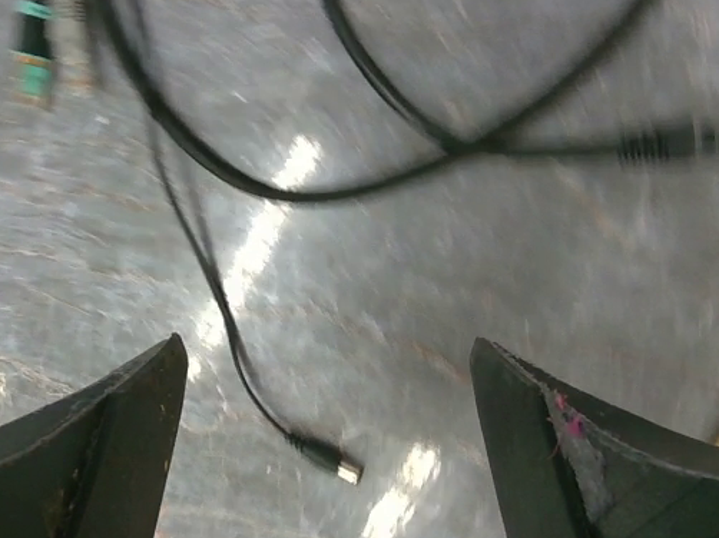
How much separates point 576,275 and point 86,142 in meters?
0.211

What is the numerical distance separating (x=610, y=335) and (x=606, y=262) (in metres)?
0.027

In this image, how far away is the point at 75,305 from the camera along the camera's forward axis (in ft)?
0.813

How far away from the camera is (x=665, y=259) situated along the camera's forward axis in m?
0.203

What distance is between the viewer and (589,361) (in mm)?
210

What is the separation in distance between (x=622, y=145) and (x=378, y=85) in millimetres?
91

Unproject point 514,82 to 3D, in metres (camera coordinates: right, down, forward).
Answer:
(0.057, -0.069, 0.208)

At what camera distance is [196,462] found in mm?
242

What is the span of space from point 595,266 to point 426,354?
70mm

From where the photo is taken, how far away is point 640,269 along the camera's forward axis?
205 mm

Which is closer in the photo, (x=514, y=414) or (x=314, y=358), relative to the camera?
(x=514, y=414)

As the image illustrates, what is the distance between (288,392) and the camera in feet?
0.763

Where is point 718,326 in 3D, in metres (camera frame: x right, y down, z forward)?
(0.127, 0.021, 0.202)

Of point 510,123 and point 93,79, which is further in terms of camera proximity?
point 93,79

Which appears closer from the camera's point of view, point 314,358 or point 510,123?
point 510,123

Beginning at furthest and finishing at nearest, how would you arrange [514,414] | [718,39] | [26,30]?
[26,30]
[718,39]
[514,414]

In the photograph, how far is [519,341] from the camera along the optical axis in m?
0.215

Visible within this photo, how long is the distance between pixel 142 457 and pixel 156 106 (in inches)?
6.55

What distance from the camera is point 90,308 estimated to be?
246 mm

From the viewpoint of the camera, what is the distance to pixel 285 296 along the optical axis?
9.04 inches

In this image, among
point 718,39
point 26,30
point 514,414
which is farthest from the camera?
point 26,30

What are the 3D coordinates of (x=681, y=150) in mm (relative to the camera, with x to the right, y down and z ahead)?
(113, -41, 200)

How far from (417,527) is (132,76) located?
221 mm
